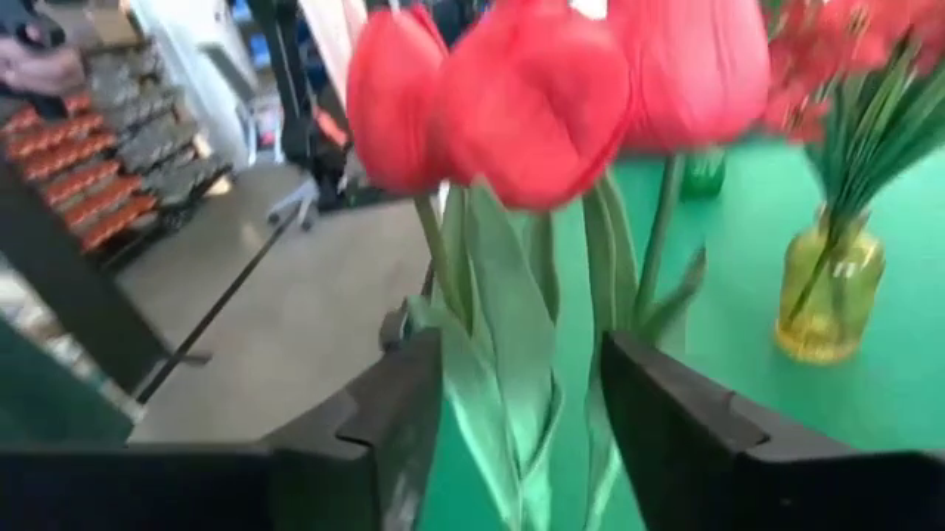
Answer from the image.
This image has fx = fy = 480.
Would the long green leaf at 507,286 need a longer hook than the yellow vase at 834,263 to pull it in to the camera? No
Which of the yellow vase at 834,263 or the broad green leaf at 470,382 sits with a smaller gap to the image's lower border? The broad green leaf
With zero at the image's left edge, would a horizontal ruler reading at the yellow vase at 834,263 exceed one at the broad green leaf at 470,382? Yes
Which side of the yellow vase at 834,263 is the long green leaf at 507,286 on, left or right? Left
